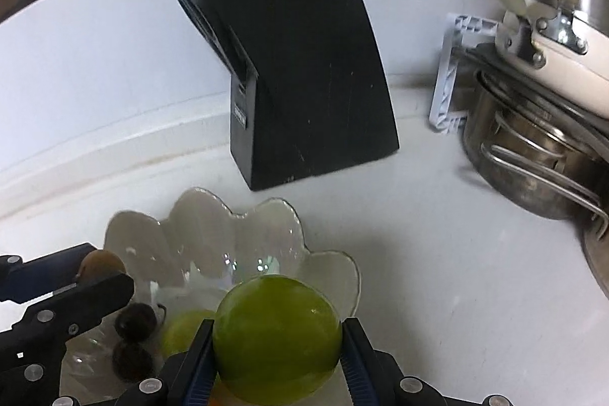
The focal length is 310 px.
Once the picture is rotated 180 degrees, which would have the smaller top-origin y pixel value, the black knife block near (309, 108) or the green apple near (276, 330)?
The green apple
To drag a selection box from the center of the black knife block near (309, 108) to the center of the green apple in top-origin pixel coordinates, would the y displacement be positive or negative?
Positive
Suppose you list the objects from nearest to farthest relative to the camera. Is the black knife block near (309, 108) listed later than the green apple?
Yes
